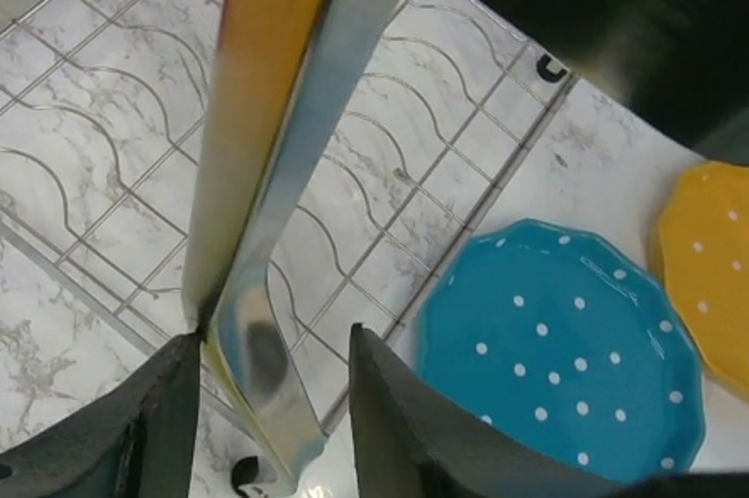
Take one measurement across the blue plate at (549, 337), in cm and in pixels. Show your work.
Real span ≈ 18.6 cm
Edge pixels: (449, 271), (704, 428)
Span in pixels = √((704 − 449)² + (428 − 271)²) = 299 px
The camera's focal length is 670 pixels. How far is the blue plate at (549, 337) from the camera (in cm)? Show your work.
Depth = focal length × real span ÷ span in pixels = 670 × 18.6 ÷ 299 = 41.7 cm
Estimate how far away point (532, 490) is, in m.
0.07
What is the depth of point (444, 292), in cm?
41.9
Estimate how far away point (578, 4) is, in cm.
6.8
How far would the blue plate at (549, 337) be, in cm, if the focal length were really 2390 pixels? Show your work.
Depth = focal length × real span ÷ span in pixels = 2390 × 18.6 ÷ 299 = 148.7 cm
